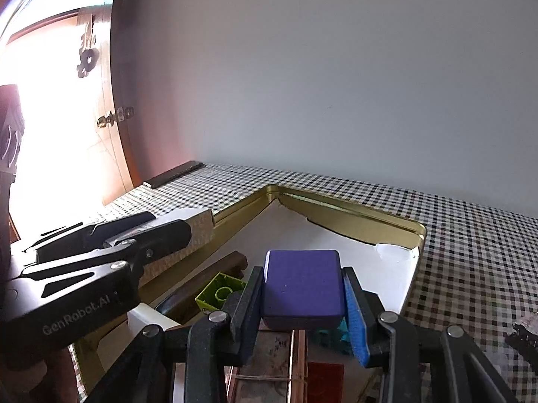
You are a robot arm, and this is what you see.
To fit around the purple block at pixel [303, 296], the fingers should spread 0.037 m.
